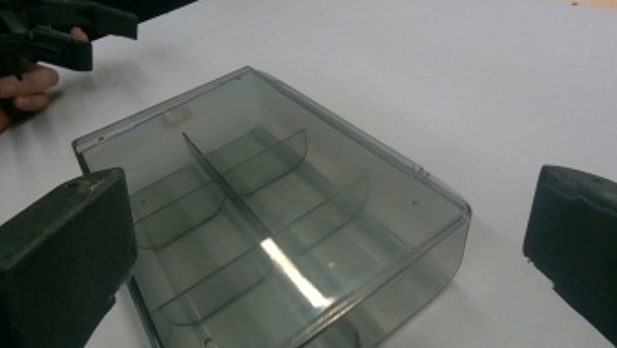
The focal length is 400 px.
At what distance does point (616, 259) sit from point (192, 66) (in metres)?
0.39

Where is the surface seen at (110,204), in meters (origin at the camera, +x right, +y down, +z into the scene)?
(-0.039, 0.006, 0.076)

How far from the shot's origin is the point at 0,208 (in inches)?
10.87

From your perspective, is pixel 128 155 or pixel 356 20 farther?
pixel 356 20

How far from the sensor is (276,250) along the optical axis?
0.21 meters

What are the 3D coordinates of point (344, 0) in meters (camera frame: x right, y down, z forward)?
(0.041, -0.200, 0.462)

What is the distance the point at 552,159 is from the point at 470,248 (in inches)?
3.30

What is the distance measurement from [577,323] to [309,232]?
126 mm

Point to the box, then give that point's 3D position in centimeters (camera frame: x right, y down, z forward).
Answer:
(280, 228), at (-1.6, 3.1, 22.2)

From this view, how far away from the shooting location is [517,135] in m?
0.25

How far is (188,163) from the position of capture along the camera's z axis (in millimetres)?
279

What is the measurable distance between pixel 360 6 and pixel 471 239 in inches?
12.91

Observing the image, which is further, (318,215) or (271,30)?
(271,30)

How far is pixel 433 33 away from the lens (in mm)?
368

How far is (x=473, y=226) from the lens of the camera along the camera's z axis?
0.668 ft

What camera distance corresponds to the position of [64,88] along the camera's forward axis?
15.93 inches

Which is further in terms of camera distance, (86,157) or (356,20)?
(356,20)

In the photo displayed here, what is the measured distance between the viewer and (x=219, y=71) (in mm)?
379
